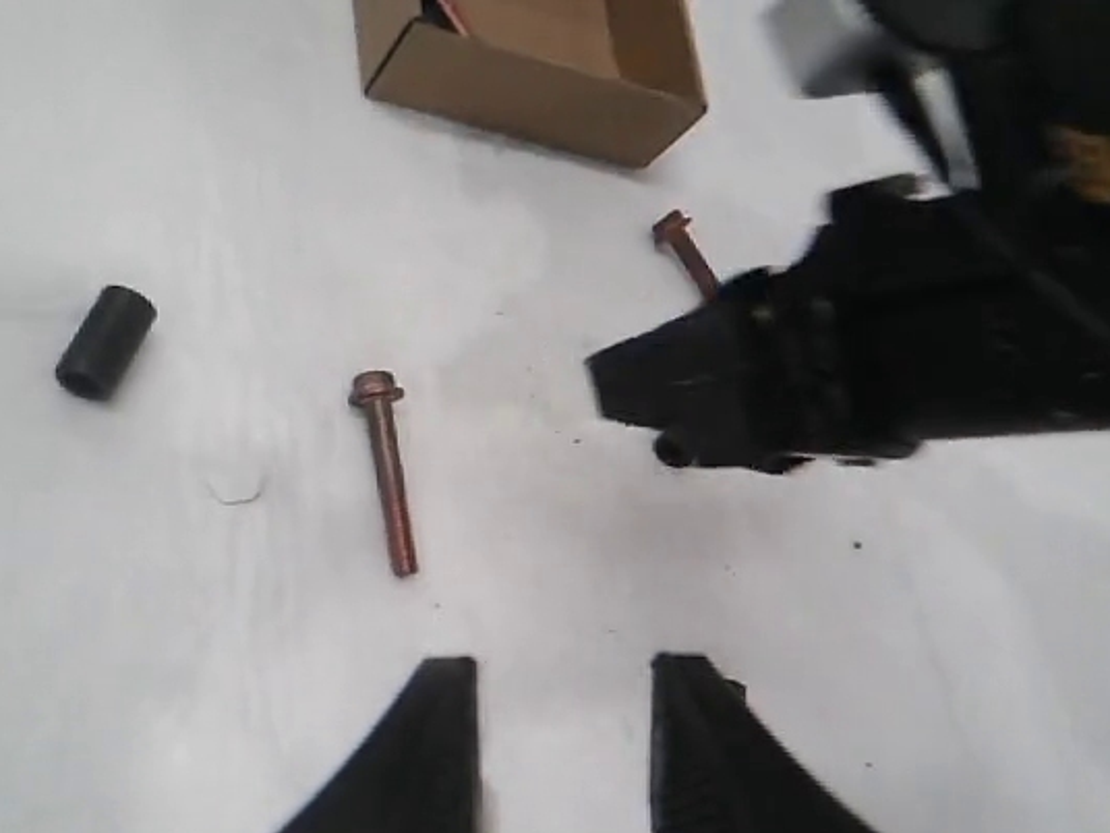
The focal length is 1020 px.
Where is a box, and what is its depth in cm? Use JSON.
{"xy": [529, 63], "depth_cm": 43.0}
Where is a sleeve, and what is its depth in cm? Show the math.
Position in the image: (106, 342)
Edges: (76, 397), (135, 290)
Apparent size = sqrt((135 - 76)^2 + (397 - 290)^2) = 122 px
Actual size: about 3.9 cm
Distance = focal length * actual size / apparent size = 1020 * 3.9 / 122 = 32.6 cm
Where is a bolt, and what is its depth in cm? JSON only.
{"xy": [386, 473], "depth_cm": 36.5}
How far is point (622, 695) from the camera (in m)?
0.399
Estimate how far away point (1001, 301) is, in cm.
23.2
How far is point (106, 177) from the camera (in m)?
0.366
